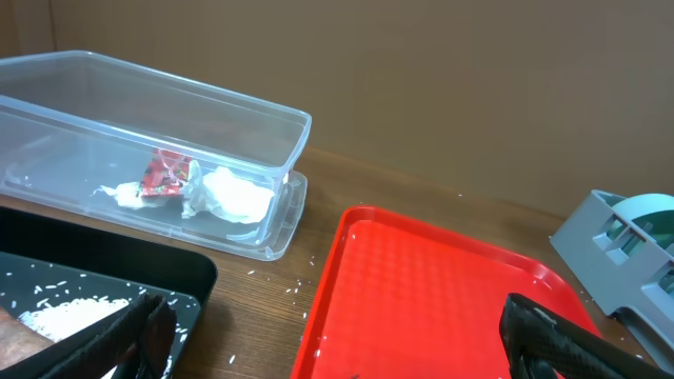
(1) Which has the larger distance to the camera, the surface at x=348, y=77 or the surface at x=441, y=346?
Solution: the surface at x=348, y=77
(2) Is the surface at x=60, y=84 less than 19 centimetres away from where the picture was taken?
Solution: no
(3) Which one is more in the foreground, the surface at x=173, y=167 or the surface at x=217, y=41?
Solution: the surface at x=173, y=167
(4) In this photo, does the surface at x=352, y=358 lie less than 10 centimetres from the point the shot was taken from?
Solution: no
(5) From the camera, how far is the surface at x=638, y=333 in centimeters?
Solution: approx. 39.4 centimetres
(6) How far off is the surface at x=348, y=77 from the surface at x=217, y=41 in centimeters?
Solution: approx. 22.0 centimetres
